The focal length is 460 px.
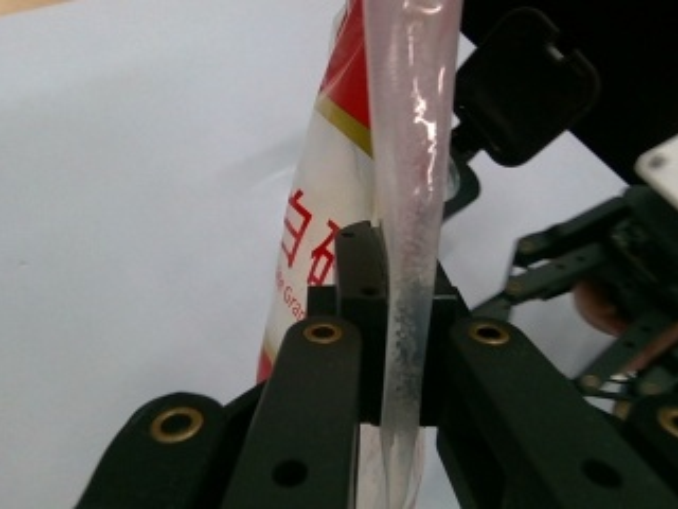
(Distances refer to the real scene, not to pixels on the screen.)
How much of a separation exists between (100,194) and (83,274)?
54 millimetres

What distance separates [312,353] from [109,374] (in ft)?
0.65

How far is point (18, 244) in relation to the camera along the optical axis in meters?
0.24

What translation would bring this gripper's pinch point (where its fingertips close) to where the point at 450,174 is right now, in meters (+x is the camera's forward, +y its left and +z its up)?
(0.180, -0.062, 0.052)

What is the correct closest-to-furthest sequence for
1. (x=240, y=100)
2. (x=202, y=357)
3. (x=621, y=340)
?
1. (x=621, y=340)
2. (x=202, y=357)
3. (x=240, y=100)

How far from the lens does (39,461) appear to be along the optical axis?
0.20 metres

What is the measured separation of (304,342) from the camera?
0.07 m

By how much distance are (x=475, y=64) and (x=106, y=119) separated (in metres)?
0.24

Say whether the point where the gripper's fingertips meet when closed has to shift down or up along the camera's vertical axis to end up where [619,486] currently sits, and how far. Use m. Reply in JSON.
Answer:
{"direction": "down", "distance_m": 0.022}

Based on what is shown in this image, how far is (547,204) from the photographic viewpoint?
0.45 metres

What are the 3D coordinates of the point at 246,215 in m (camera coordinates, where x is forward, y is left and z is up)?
(0.307, 0.062, 0.026)

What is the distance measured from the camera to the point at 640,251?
0.676 feet

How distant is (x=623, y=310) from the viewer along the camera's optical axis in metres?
0.22

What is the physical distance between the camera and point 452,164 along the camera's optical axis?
0.29 meters

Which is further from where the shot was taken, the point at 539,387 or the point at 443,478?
the point at 443,478

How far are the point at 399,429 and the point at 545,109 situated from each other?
24.0cm

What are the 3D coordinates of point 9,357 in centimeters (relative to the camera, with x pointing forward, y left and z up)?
(21.3, 15.6, -4.9)

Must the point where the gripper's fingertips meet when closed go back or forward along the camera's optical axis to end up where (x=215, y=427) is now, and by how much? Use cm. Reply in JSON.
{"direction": "back", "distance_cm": 5.4}

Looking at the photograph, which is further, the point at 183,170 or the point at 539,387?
the point at 183,170

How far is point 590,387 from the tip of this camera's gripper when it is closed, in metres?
0.15

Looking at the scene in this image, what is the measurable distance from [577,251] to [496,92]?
11.1 centimetres

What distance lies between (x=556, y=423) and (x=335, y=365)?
0.097 feet

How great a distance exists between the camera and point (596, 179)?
50.7cm

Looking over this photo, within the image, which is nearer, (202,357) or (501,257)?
(202,357)

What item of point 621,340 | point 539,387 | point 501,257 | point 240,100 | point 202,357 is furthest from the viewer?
point 501,257

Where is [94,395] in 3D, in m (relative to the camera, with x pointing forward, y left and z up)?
(0.221, 0.120, -0.069)

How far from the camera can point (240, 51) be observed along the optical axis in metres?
0.38
